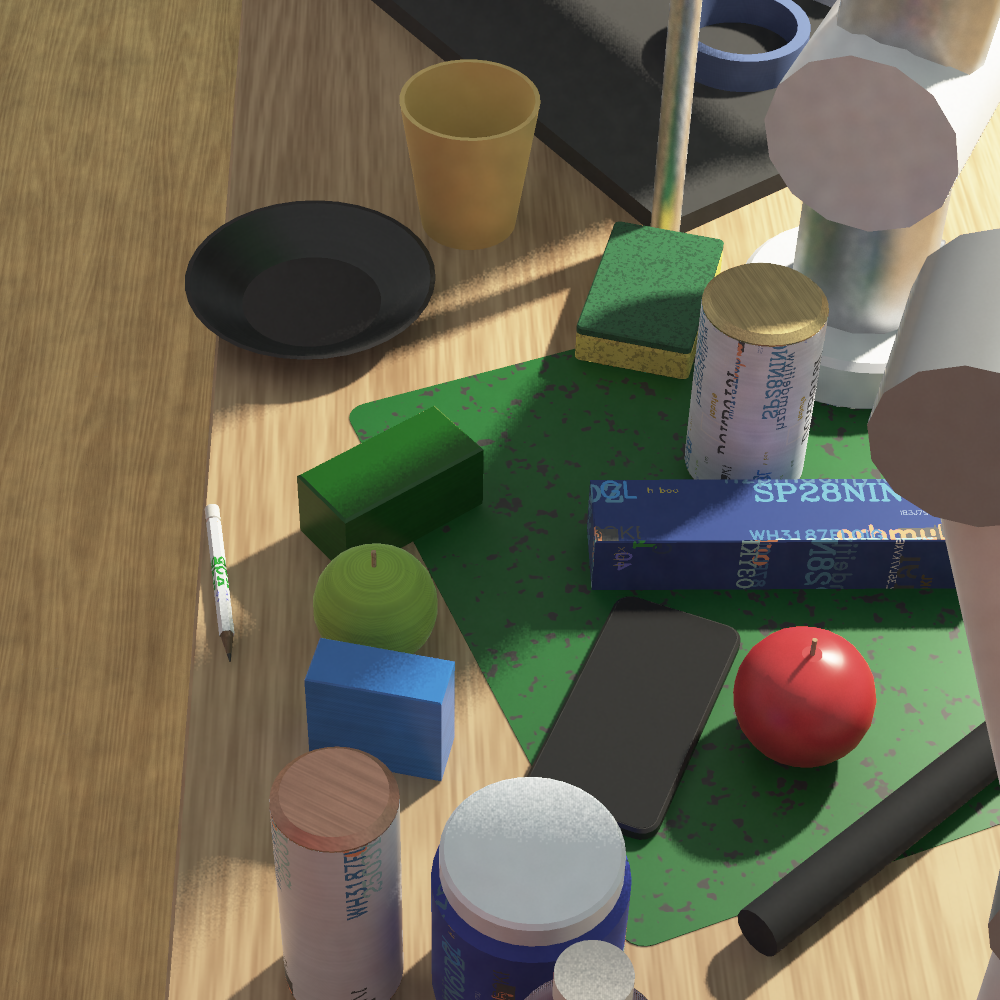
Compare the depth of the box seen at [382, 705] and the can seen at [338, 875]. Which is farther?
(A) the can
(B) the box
(B)
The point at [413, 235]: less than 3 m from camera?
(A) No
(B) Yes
(B)
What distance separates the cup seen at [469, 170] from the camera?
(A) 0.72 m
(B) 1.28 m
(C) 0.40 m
(B)
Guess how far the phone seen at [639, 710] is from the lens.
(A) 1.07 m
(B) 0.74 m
(A)
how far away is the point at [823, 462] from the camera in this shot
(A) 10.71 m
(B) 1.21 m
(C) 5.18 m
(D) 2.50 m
(B)
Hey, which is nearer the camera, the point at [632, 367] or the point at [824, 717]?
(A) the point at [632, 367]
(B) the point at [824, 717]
(B)
